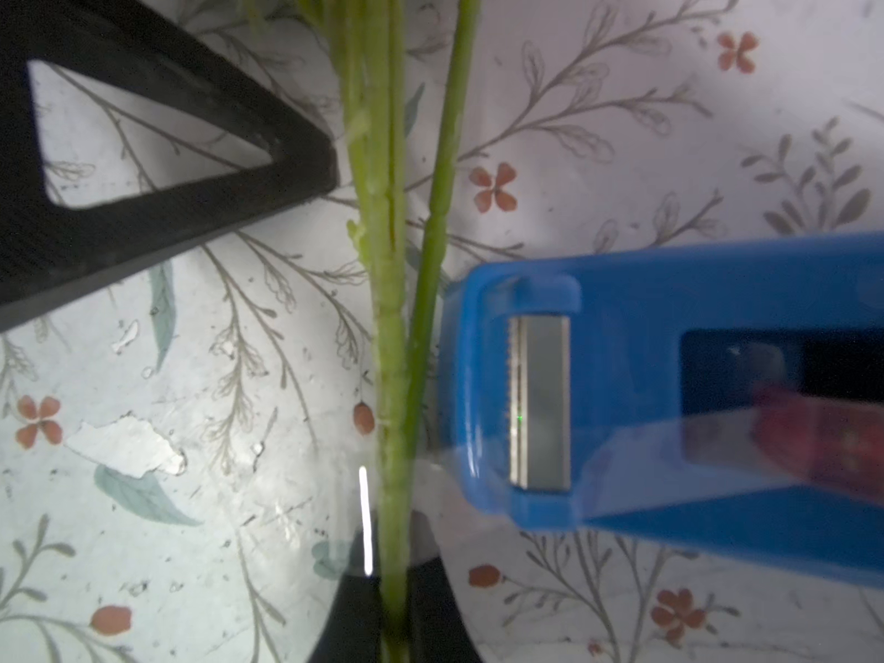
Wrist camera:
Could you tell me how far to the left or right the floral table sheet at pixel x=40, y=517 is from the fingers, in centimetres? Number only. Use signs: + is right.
-9.9
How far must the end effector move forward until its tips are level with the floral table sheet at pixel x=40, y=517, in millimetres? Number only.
6
